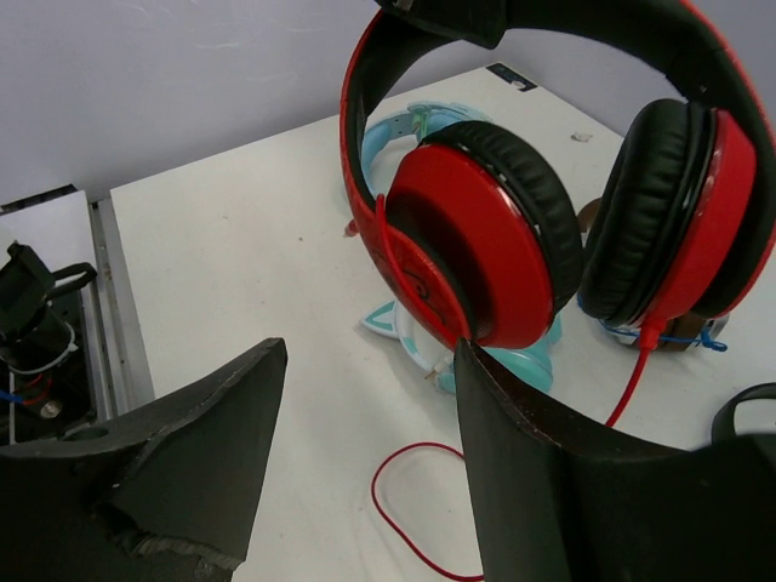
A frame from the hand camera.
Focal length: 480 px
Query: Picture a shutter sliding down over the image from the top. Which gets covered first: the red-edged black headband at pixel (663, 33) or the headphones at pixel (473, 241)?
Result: the red-edged black headband
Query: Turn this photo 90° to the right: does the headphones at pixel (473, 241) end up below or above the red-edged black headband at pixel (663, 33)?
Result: above
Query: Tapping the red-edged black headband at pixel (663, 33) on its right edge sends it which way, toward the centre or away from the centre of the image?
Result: toward the centre
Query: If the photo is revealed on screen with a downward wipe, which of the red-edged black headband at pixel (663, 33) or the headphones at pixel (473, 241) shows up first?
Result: the red-edged black headband
